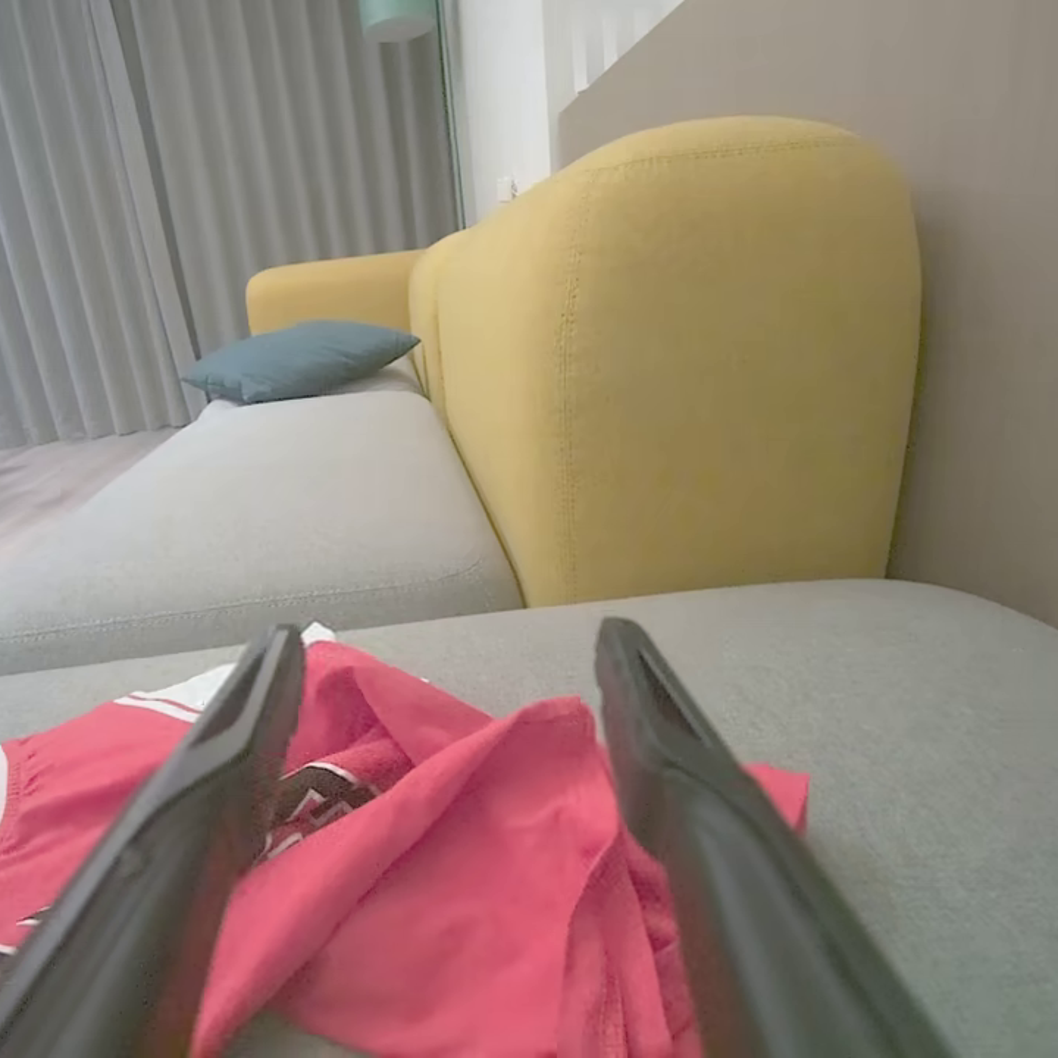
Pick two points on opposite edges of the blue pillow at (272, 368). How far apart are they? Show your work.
Actual size: about 53.4 cm
Opposite edges: (198, 389), (404, 333)
Apparent size = sqrt((404 - 198)^2 + (389 - 333)^2) = 213 px
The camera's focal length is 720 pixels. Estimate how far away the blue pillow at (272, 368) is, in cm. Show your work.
Depth = focal length * actual size / apparent size = 720 * 53.4 / 213 = 180.5 cm
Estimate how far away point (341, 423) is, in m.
1.272
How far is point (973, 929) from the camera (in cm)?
22.7
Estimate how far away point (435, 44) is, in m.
3.206
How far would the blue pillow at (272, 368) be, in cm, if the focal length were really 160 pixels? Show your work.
Depth = focal length * actual size / apparent size = 160 * 53.4 / 213 = 40.1 cm
